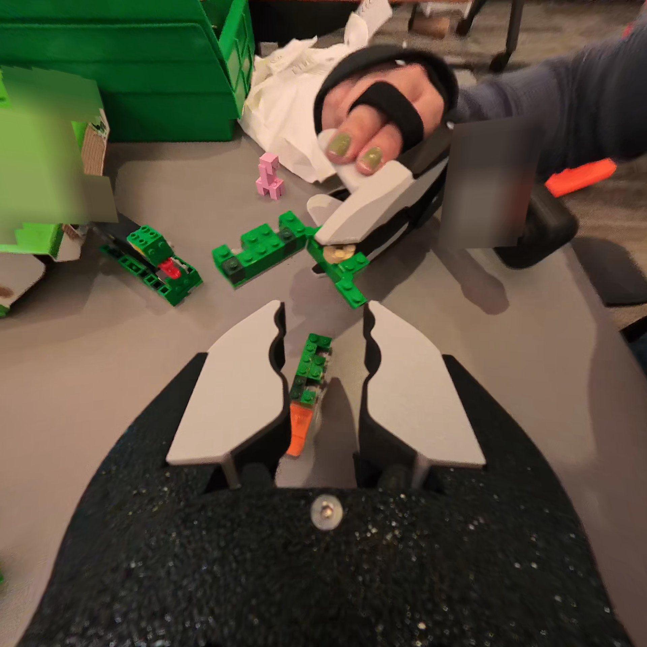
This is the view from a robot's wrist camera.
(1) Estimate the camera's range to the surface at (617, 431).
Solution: Roughly 18.0 cm.
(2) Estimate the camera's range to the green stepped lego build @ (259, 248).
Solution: Roughly 13.3 cm.
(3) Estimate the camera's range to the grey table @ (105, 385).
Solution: Roughly 18.8 cm.
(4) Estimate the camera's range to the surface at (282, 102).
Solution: Roughly 29.4 cm.
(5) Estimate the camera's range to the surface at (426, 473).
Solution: Roughly 6.3 cm.
